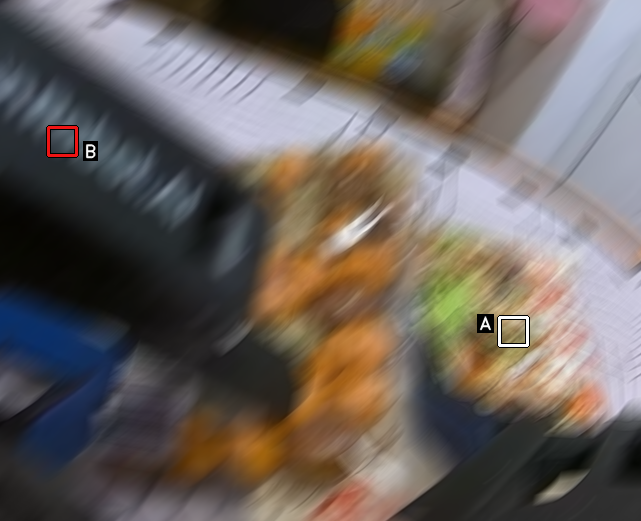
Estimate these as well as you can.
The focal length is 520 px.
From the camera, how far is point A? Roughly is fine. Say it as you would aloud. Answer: nineteen centimetres
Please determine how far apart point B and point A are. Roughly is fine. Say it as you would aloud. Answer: seventeen centimetres
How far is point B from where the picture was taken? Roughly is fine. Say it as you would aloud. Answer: six centimetres
